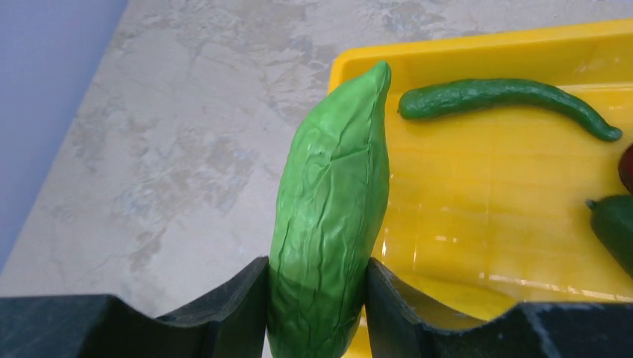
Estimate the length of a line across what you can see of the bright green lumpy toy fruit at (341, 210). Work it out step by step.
Actual span: about 4.3 cm
Endpoints: (277, 202), (383, 216)
Apparent span = sqrt((383 - 277)^2 + (216 - 202)^2) = 107 px
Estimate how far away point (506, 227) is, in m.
0.254
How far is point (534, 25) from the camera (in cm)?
28.2
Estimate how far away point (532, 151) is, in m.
0.258
